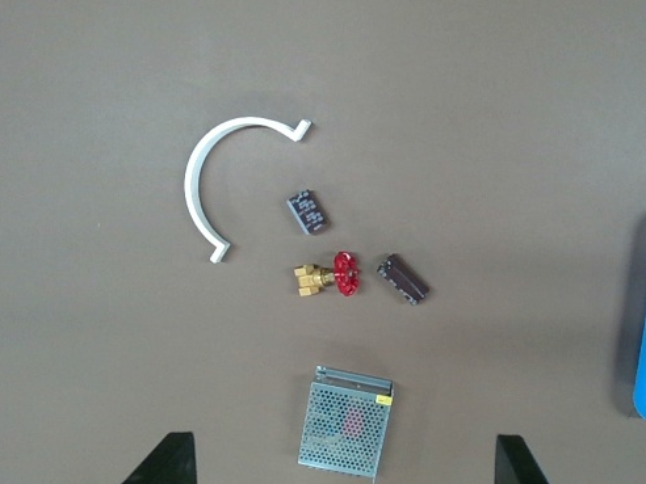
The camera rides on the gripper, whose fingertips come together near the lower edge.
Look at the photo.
Question: With 69 cm more along my pointing direction, would I still be short of the red handwheel?
Answer: no

Question: sideways and vertical correction to aim the gripper at the red handwheel? Use centimeters.
Answer: left by 3, up by 3

